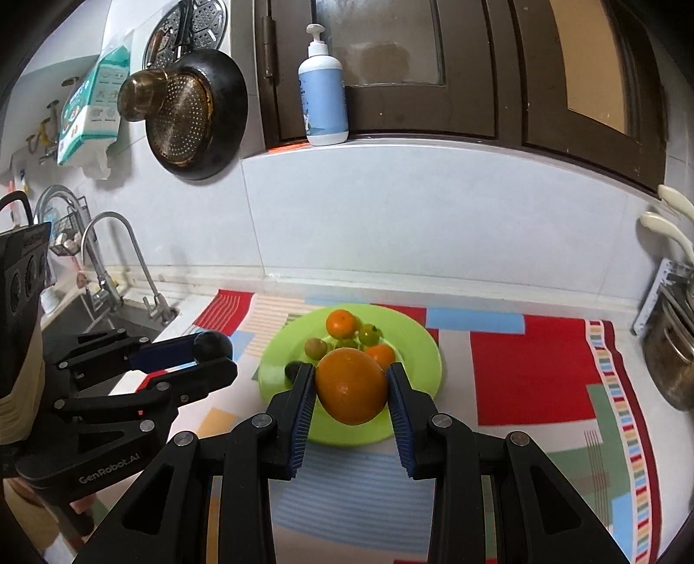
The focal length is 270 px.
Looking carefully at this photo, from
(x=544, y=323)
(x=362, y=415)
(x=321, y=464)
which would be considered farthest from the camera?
(x=544, y=323)

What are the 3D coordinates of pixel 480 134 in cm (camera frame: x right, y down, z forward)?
(18.4, -23.2, 29.4)

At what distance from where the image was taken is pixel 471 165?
270 mm

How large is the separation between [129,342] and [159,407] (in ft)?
0.220

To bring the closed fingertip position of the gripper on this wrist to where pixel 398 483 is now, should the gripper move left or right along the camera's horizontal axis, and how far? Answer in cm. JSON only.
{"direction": "right", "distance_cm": 4.2}

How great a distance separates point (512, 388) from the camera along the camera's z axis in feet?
0.873

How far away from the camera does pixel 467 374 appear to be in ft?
0.971

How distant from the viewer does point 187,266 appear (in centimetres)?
48.6

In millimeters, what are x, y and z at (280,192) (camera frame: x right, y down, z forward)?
(-101, -151, 352)

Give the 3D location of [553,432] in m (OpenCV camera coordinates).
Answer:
(0.225, 0.149, 0.205)

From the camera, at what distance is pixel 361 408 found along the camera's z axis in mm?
99

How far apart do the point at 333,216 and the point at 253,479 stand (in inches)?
13.53

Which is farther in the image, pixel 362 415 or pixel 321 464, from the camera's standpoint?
pixel 321 464

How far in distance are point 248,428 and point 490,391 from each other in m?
0.286

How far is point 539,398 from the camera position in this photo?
0.804 ft

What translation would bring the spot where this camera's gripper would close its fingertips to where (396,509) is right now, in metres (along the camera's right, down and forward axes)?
(0.039, 0.148, 0.049)

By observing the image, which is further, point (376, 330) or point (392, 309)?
point (392, 309)

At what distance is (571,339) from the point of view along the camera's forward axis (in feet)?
0.989

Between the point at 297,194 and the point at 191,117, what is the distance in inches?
7.99

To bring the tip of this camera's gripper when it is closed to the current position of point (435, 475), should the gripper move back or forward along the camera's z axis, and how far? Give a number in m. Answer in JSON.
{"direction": "back", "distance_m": 0.065}

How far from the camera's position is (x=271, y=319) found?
0.410 metres

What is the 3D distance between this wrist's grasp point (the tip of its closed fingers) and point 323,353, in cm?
20.1

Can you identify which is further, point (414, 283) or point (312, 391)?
point (414, 283)

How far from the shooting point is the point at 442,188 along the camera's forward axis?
0.982ft

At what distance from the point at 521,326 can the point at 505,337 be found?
0.034 m

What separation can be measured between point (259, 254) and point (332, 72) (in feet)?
0.998

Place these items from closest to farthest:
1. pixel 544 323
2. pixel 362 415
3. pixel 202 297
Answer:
pixel 362 415, pixel 544 323, pixel 202 297
